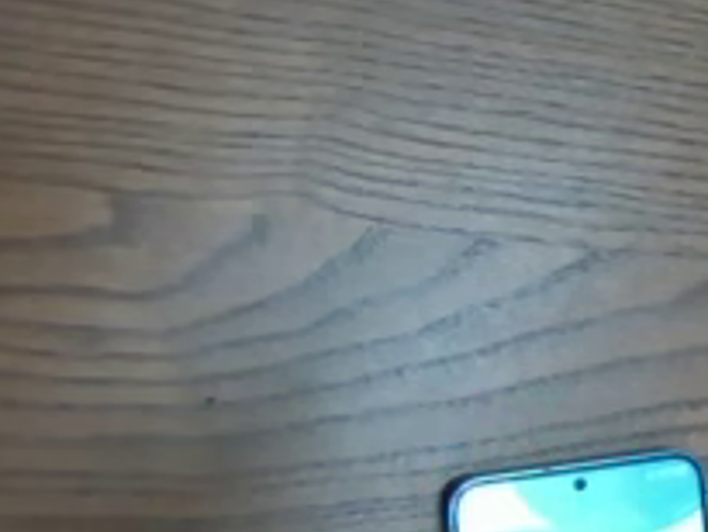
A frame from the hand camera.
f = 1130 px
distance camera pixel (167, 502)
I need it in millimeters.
approx. 293 mm
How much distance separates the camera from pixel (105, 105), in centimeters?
approx. 29.9 cm
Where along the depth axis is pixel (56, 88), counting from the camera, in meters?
approx. 0.297 m
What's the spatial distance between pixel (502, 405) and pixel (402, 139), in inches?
approx. 3.1 in
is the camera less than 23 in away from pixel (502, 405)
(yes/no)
yes
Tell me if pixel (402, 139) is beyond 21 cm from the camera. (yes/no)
yes
